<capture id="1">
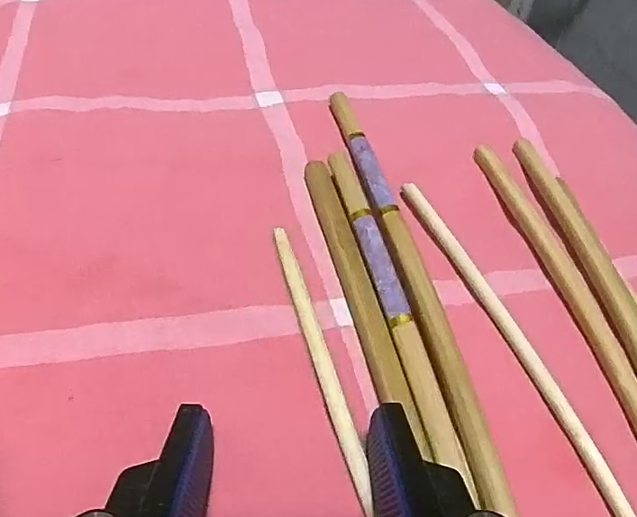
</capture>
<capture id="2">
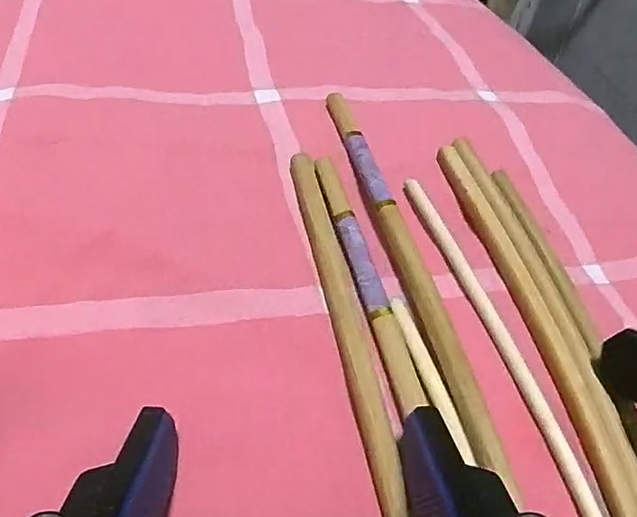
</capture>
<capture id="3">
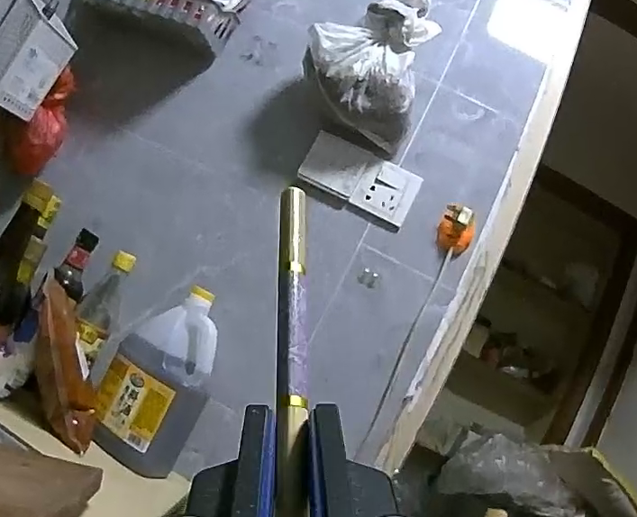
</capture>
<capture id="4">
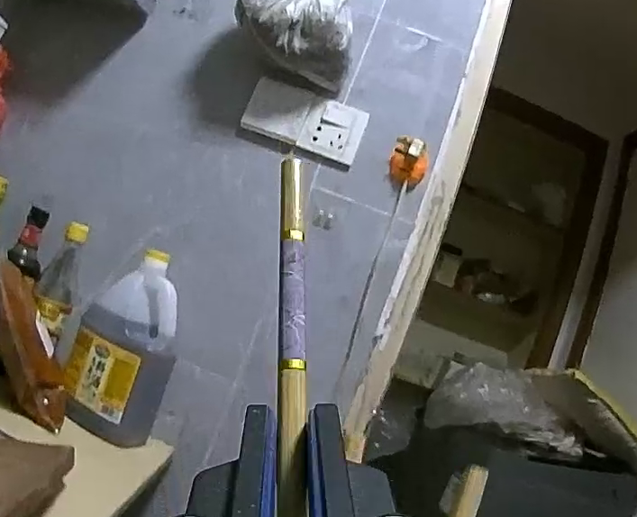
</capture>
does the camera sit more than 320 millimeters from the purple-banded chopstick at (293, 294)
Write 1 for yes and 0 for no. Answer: 0
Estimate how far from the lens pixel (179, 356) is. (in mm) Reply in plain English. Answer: About 756 millimeters from the camera.
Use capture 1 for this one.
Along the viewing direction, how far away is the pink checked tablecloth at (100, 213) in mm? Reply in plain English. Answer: The camera is 159 millimeters from the pink checked tablecloth at (100, 213).
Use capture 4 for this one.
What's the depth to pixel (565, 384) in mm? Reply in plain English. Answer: Maybe 1227 millimeters.
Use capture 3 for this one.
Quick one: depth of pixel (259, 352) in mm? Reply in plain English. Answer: Its depth is about 774 millimeters.
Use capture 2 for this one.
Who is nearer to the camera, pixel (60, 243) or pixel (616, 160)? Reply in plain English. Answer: Closer: pixel (60, 243)
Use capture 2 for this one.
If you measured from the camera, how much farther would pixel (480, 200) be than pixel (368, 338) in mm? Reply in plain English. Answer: Close to 45 millimeters.
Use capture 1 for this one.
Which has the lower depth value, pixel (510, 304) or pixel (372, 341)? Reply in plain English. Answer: It looks like pixel (372, 341) is nearer.
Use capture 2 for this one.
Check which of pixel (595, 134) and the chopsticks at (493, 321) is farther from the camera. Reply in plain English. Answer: Pixel (595, 134) is the farther one.
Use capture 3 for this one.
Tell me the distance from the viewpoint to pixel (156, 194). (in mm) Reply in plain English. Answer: Its depth is about 819 millimeters.
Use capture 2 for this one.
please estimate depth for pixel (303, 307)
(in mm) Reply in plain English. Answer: Roughly 153 millimeters from the viewpoint.
